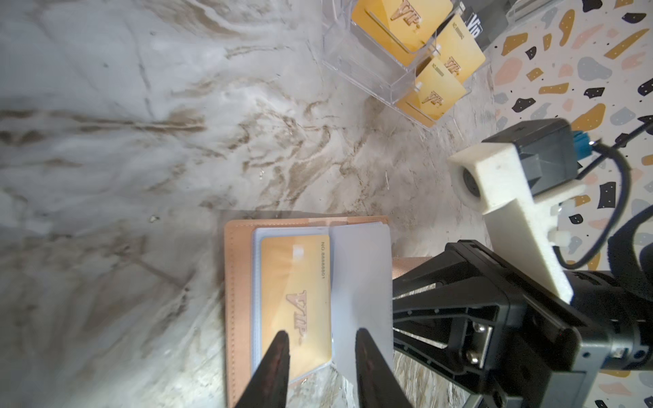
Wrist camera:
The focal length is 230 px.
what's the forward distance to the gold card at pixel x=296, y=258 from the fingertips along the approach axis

Around 64 mm to go.

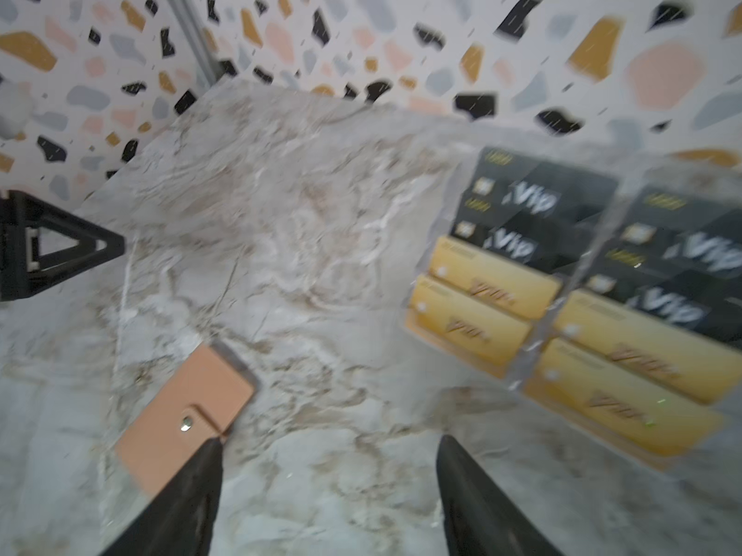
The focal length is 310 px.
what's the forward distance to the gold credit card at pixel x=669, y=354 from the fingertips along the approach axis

Around 81 mm to go.

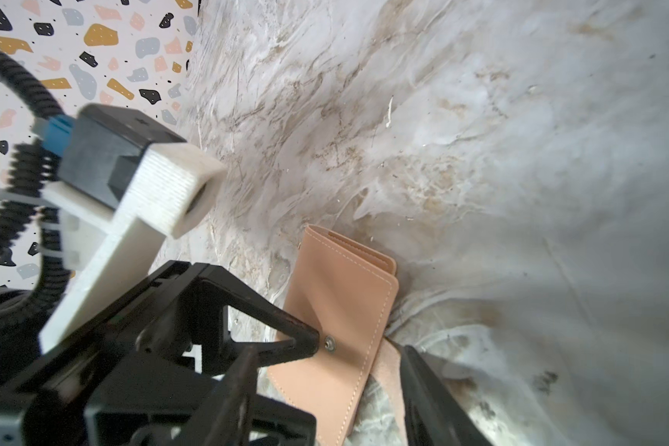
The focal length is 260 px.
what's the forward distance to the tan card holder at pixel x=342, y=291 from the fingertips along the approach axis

Around 59 mm to go.

